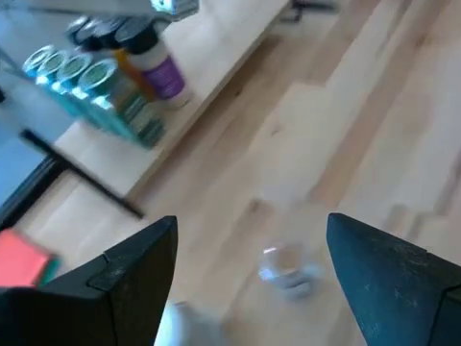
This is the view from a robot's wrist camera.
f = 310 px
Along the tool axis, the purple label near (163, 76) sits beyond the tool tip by 0.30 m.
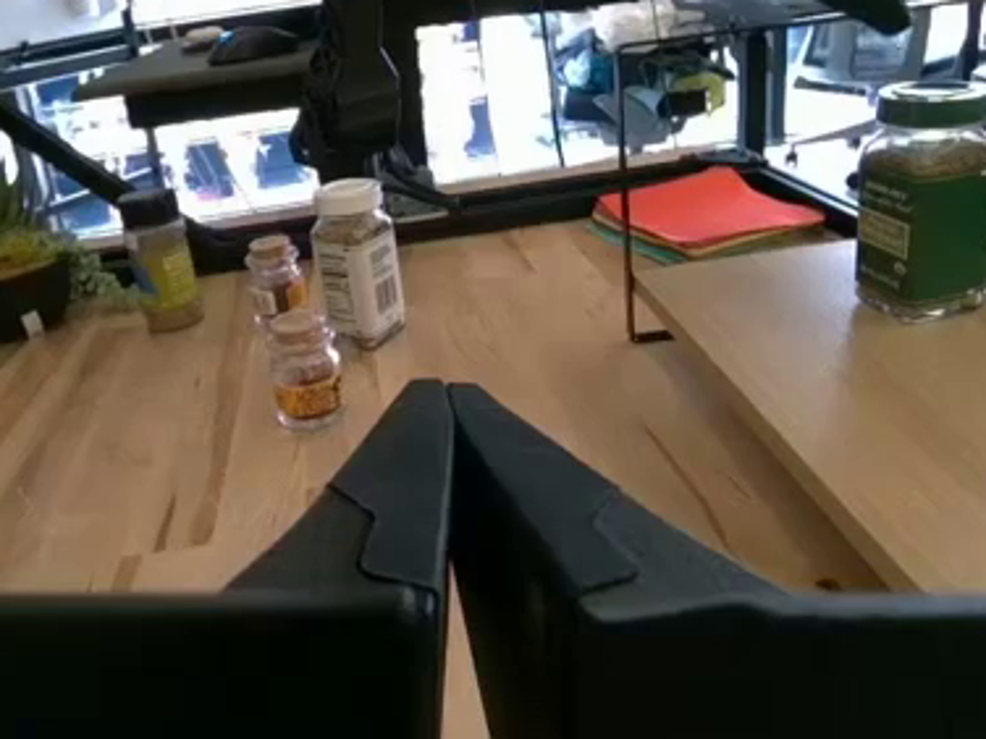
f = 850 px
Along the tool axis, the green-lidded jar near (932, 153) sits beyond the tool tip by 0.29 m.
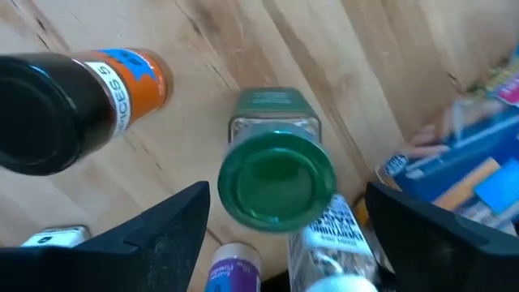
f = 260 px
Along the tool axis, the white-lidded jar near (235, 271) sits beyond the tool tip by 0.07 m.
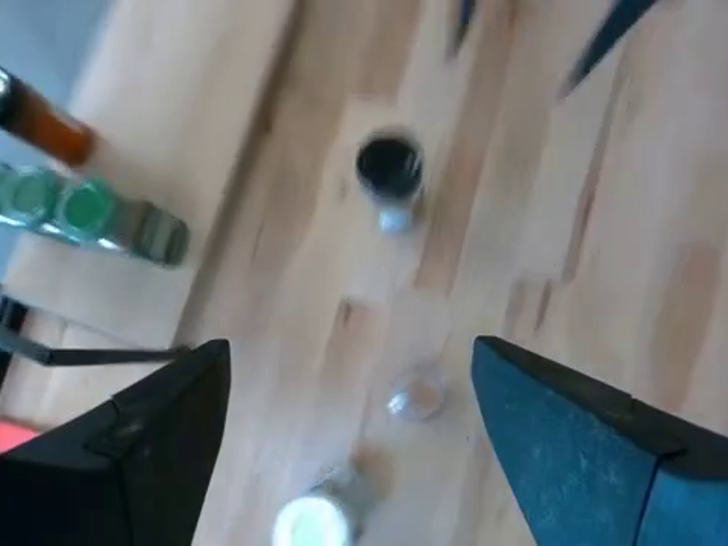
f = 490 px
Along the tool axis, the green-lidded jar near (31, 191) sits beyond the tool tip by 0.24 m.
